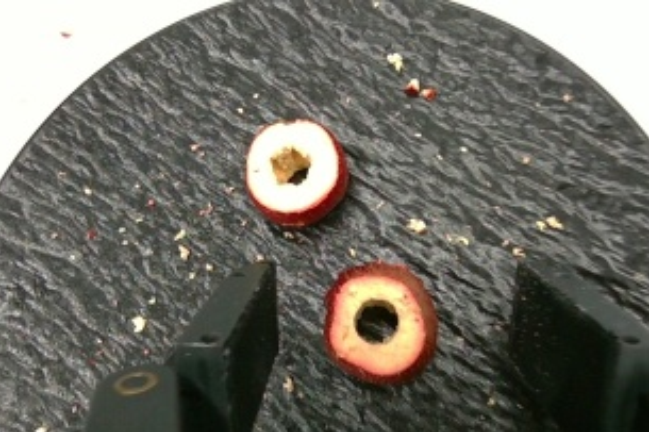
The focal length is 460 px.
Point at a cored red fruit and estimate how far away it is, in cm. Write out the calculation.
Pixel: (379, 290)
Opposite edges: (381, 262), (381, 381)
Size in pixels = 381 − 262 = 119 px
Actual size ≈ 2.9 cm
Depth = focal length × actual size / size in pixels = 460 × 2.9 / 119 = 11.2 cm
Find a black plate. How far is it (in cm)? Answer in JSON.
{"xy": [528, 152], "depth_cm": 12.9}
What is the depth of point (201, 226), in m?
0.144
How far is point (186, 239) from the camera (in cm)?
14.4
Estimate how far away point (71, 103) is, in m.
0.144
